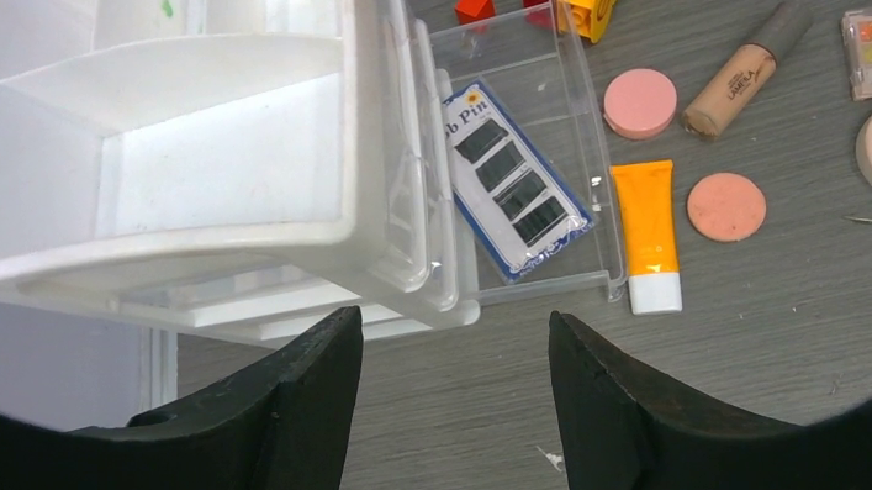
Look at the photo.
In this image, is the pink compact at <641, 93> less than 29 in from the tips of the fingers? yes
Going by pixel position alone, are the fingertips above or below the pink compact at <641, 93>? below
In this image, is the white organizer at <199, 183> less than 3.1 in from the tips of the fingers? no
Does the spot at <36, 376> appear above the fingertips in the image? no
